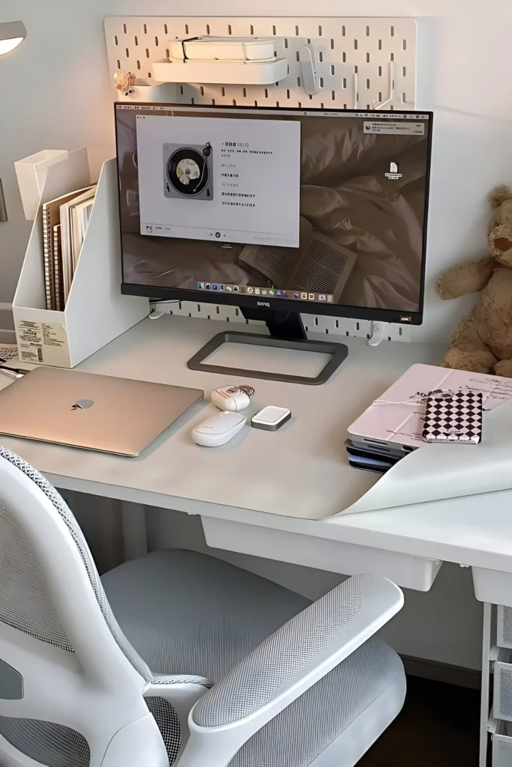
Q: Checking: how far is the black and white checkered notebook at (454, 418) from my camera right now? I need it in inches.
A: approximately 75.0 inches
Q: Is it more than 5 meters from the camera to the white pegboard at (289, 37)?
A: no
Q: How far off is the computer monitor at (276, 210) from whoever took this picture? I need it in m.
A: approximately 2.152 meters
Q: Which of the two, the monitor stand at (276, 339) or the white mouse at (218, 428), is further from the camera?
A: the monitor stand
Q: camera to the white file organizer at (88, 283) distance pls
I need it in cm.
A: approximately 223.8 centimeters
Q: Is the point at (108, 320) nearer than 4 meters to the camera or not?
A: yes
